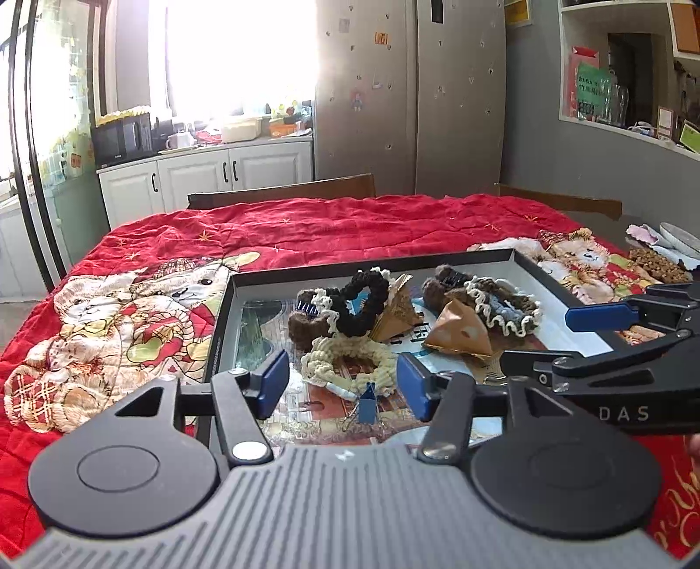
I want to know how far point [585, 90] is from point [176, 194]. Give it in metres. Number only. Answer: 2.093
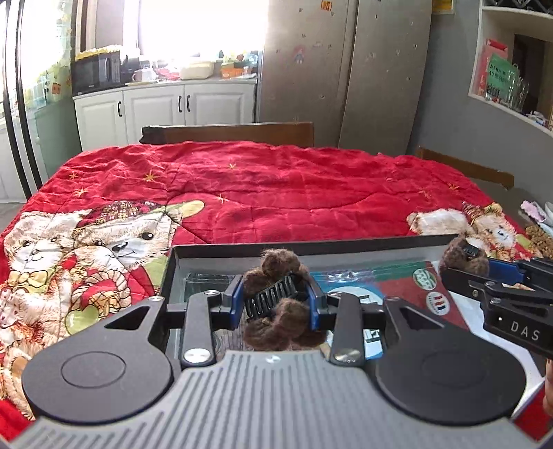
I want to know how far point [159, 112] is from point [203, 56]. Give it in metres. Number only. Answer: 0.574
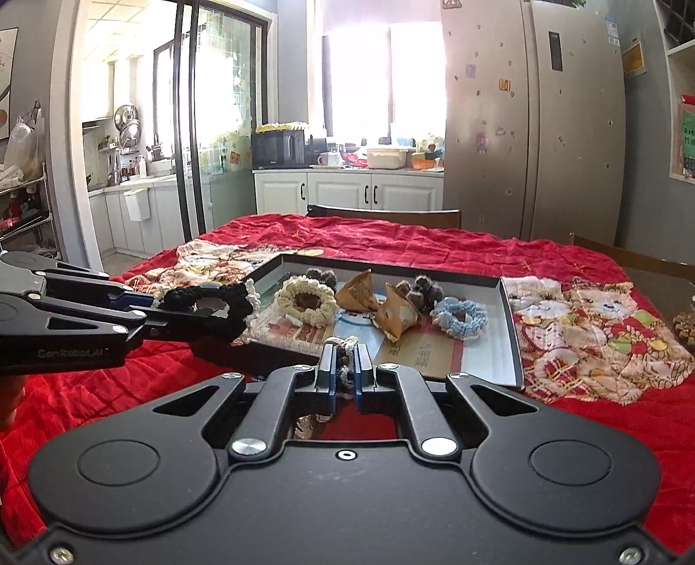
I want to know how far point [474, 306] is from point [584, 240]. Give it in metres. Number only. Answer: 0.548
